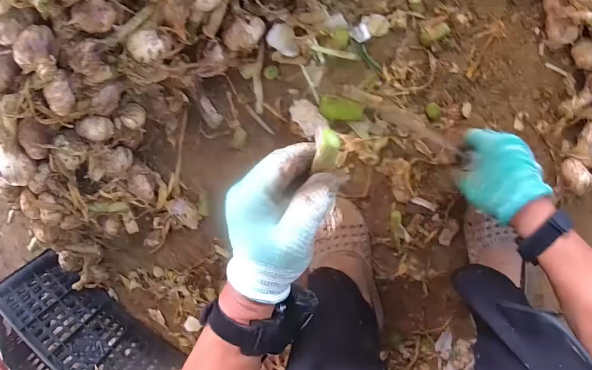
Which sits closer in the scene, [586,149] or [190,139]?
[586,149]

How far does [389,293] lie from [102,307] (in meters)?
0.565

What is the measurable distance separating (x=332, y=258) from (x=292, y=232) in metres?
0.219

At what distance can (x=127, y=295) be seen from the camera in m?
0.639

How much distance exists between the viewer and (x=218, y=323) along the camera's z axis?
26.6cm

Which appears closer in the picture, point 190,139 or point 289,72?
point 289,72

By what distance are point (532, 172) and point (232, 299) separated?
281mm

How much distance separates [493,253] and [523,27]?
0.958 feet

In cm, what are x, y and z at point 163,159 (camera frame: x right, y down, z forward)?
(-20.0, -3.5, 51.7)

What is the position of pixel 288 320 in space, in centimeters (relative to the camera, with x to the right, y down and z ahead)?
(-1.0, 11.9, 30.4)

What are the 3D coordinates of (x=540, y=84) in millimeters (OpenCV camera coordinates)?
(305, -125, 366)

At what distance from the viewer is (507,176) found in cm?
28.0

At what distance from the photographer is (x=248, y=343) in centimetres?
26.0

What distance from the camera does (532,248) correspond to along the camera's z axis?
27.0cm

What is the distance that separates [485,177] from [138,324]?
0.696 meters

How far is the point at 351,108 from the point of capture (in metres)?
0.423

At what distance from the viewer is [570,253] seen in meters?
0.235

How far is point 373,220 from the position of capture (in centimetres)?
47.2

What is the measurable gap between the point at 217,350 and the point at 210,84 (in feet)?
1.088

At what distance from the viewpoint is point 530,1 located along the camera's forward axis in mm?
331
